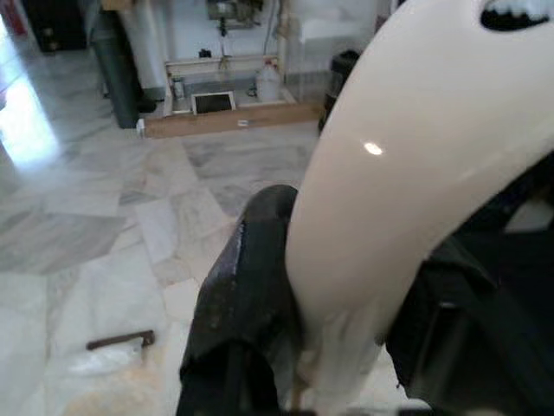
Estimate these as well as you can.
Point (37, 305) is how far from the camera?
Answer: 0.980 m
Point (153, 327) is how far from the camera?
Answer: 0.925 m
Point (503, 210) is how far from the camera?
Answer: 0.911 m
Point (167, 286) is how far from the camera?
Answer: 1.033 m
